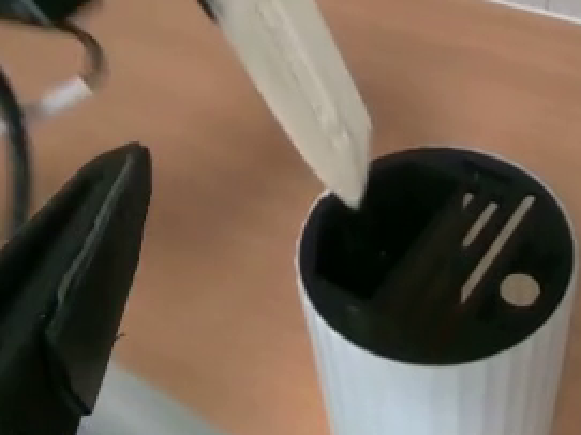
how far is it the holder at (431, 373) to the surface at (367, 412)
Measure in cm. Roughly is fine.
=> 7cm
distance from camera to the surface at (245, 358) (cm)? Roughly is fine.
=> 59cm
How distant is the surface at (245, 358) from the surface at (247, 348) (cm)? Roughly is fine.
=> 1cm
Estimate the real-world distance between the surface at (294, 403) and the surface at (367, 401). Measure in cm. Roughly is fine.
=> 18cm
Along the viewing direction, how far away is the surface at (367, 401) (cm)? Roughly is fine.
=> 38cm
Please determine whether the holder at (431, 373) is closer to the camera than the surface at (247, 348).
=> Yes
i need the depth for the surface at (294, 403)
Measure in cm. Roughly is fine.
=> 55cm
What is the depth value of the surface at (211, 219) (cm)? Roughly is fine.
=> 71cm
